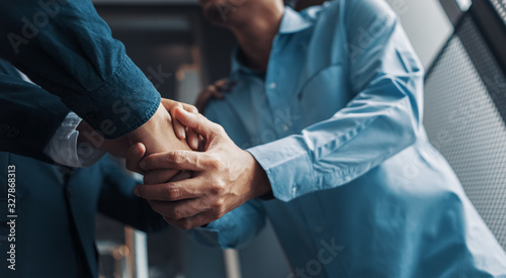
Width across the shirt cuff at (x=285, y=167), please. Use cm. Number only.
7.3

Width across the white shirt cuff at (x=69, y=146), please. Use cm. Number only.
5.8

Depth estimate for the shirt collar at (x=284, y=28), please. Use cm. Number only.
105.6

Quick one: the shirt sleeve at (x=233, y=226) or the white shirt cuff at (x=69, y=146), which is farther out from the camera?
shirt sleeve

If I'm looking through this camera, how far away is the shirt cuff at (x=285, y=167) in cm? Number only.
79.2

